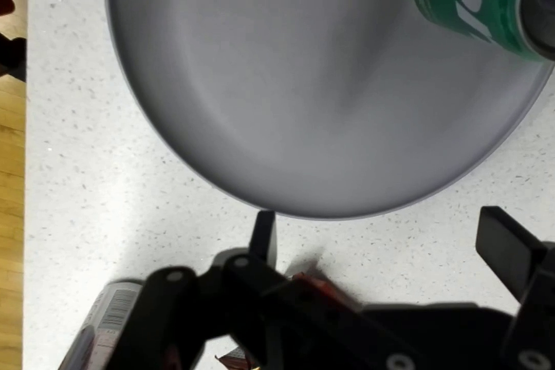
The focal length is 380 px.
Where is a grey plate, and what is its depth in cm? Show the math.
Location: (329, 104)
Opposite edges: (143, 109), (528, 109)
Apparent size = 528 − 143 = 385 px
True size ≈ 24.8 cm
Distance = focal length × true size ÷ apparent size = 380 × 24.8 ÷ 385 = 24.5 cm
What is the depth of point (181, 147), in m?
0.253
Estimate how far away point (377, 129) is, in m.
0.266
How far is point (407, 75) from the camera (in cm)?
24.6
